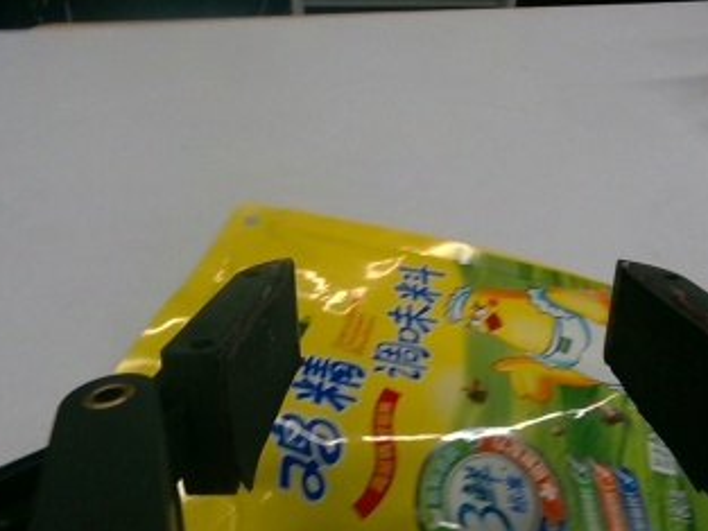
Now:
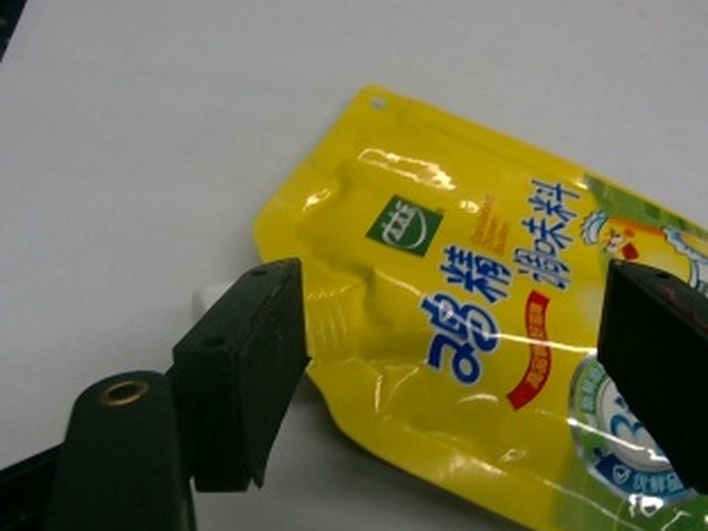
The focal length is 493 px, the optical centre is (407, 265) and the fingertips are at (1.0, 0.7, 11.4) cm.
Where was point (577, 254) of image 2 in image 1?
[441, 335]
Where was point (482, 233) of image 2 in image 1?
[346, 334]
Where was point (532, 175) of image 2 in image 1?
[400, 261]
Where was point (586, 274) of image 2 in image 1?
[448, 356]
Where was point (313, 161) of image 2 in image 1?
[182, 294]
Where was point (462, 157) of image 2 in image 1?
[332, 257]
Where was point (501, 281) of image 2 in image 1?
[353, 385]
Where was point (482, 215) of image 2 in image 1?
[350, 314]
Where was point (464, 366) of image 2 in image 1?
[312, 483]
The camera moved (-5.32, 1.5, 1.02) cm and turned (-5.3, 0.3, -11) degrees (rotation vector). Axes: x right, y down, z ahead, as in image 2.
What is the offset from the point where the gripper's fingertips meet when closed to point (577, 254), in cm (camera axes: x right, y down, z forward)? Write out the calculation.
In image 1: (441, 335)
Lens distortion: small
With the camera's turn undone = (441, 335) rotated by (5.3, -0.3, 11) degrees = (429, 294)
Shift in x = 429 − 577 = -148 px
Pixels from centre = 429 − 407 = 22 px
Depth = (focal length × move right − pixels from centre × move ahead) / shift = (493 × (-5.32) − 22 × 1.02) / (-148) = (-2622.76 − 22.44) / (-148) = -2645.2 / (-148) = 17.9 cm
Right of the camera = (x − centre x) × depth / focal length = (577 − 407) × 17.9 / 493 = 6.2 cm
Down from the camera = (y − centre y) × depth / focal length = (254 − 265) × 17.9 / 493 = -0.4 cm
Offset = (right, down, depth) − fingertips = (6.2, -0.4, 17.9) − (1.0, 0.7, 11.4) = (5.2, -1.1, 6.5) cm
Between the fingers? no
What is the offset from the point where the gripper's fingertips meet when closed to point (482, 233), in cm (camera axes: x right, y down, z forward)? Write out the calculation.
In image 1: (346, 334)
Lens distortion: small
With the camera's turn undone = (346, 334) rotated by (5.3, -0.3, 11) degrees = (336, 275)
Shift in x = 336 − 482 = -146 px
Pixels from centre = 336 − 407 = -71 px
Depth = (focal length × move right − pixels from centre × move ahead) / shift = (493 × (-5.32) − (-71) × 1.02) / (-146) = (-2622.76 − (-72.42)) / (-146) = -2550.34 / (-146) = 17.5 cm
Right of the camera = (x − centre x) × depth / focal length = (482 − 407) × 17.5 / 493 = 2.7 cm
Down from the camera = (y − centre y) × depth / focal length = (233 − 265) × 17.5 / 493 = -1.1 cm
Offset = (right, down, depth) − fingertips = (2.7, -1.1, 17.5) − (1.0, 0.7, 11.4) = (1.7, -1.8, 6.1) cm
Between the fingers? no
